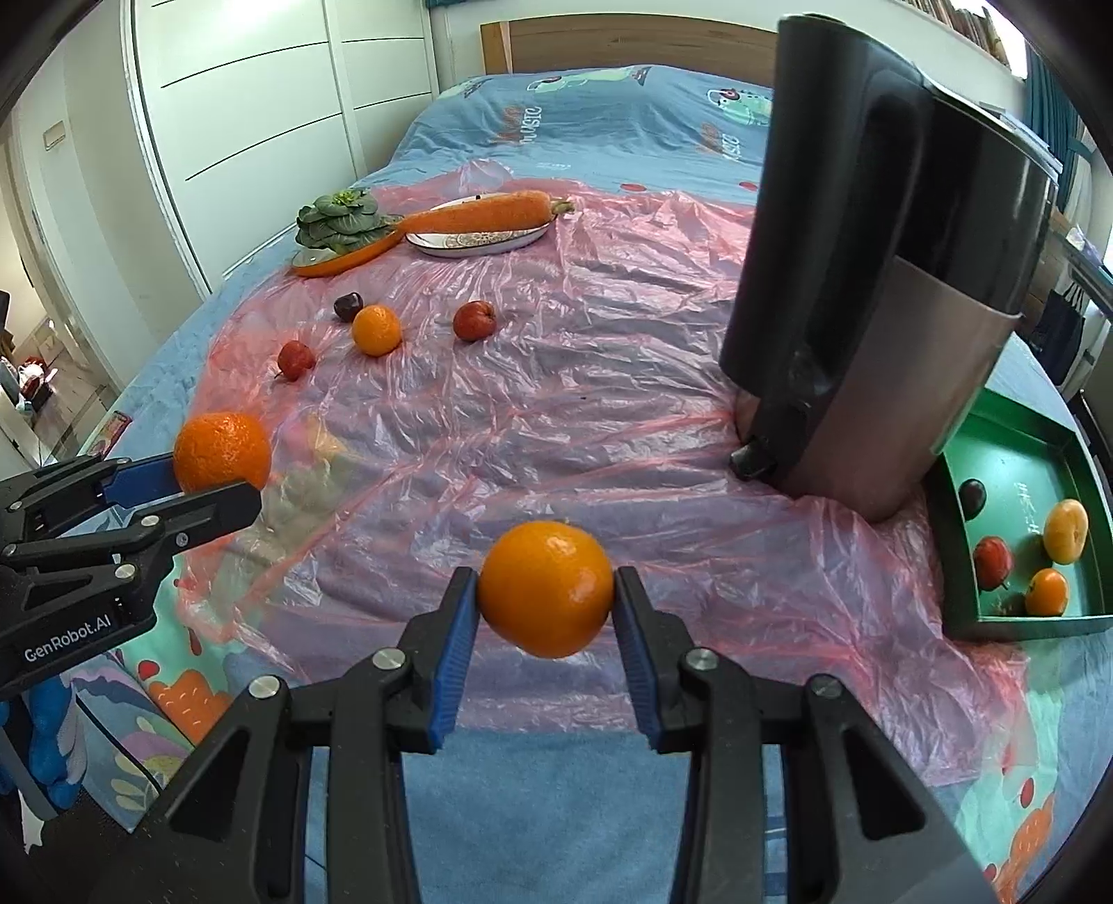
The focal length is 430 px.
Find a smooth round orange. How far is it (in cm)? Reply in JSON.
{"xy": [547, 582], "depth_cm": 10.5}
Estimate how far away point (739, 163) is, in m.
0.734
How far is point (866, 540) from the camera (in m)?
0.180
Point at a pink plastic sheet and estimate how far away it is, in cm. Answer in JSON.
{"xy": [589, 416], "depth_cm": 26.3}
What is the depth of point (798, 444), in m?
0.199
